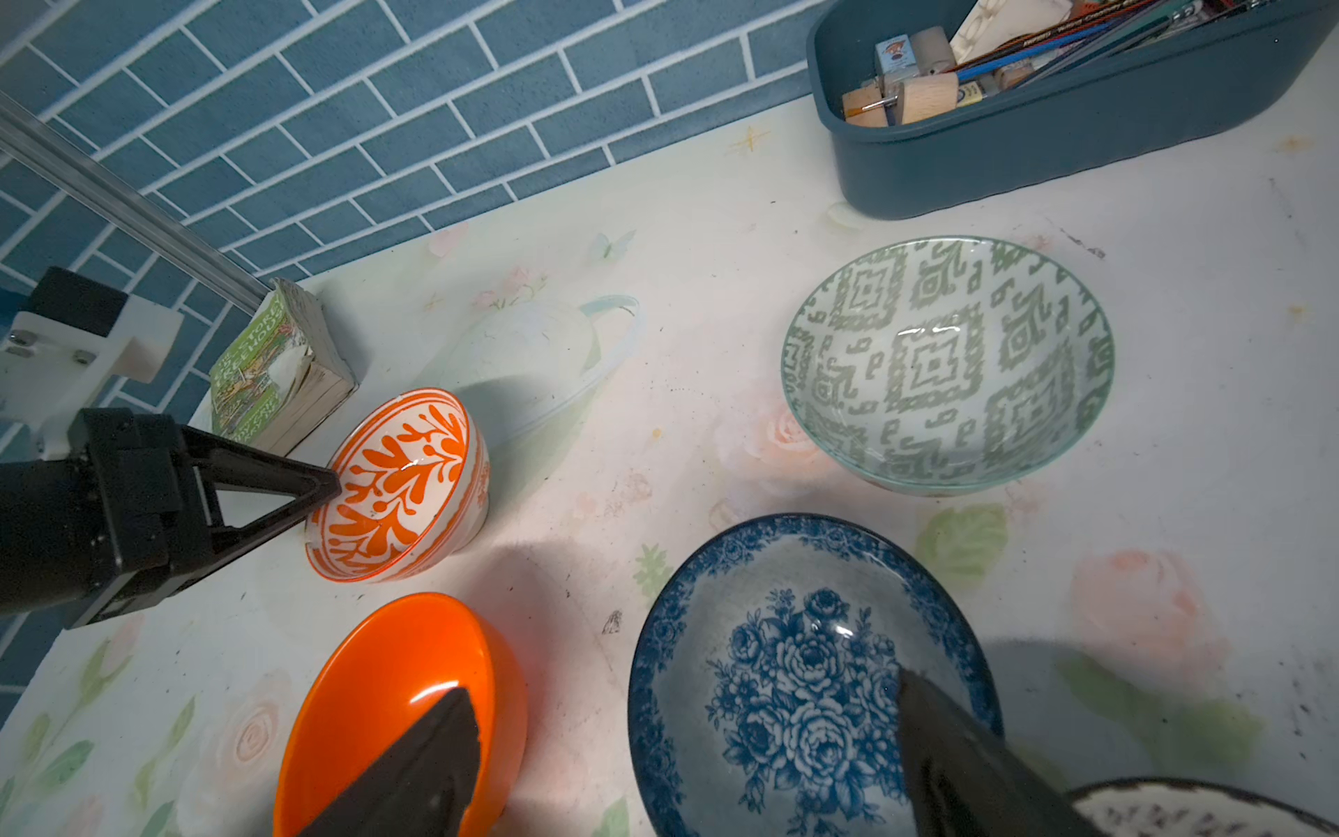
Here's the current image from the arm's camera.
Input: In this image, is the patterned orange-white bowl at (x=406, y=513) narrower than 20 cm?
Output: yes
Input: So which is further, the shallow blue floral bowl at (x=797, y=612) or the patterned orange-white bowl at (x=406, y=513)?
Output: Between the shallow blue floral bowl at (x=797, y=612) and the patterned orange-white bowl at (x=406, y=513), the one lying at greater depth is the patterned orange-white bowl.
Input: Say how far the shallow blue floral bowl at (x=797, y=612) is from the patterned orange-white bowl at (x=406, y=513). Round it.
Output: The actual distance between the shallow blue floral bowl at (x=797, y=612) and the patterned orange-white bowl at (x=406, y=513) is close to 24 cm.
